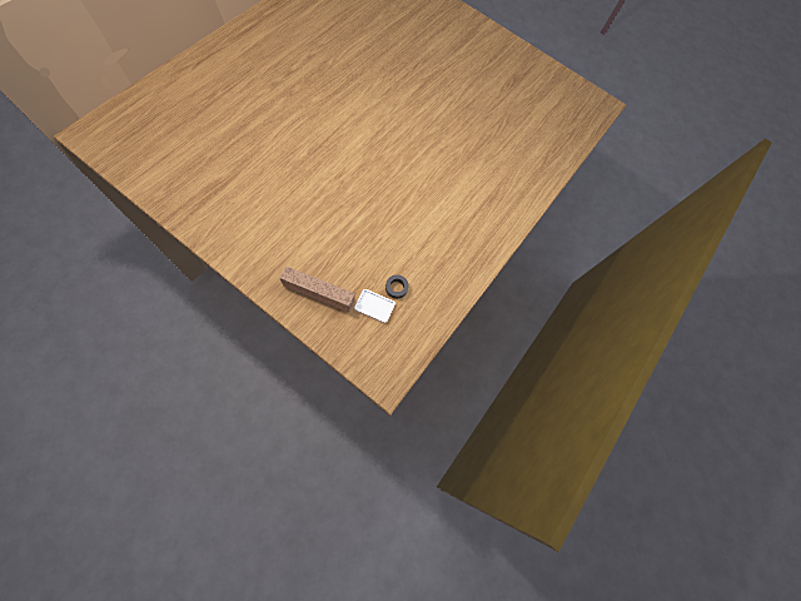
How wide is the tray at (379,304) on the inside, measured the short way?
4.8 cm

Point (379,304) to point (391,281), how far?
6.0 cm

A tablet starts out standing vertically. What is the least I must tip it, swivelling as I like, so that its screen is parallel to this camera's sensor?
69°

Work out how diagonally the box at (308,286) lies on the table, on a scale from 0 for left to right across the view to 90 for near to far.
21°

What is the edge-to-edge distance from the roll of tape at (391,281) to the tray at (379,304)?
1.0 cm

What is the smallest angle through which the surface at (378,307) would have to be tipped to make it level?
0°

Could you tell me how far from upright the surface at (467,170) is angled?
90°

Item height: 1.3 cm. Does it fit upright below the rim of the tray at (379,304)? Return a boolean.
False

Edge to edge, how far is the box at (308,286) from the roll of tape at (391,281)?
7.3 cm

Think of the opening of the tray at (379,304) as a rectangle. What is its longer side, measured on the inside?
7.2 cm

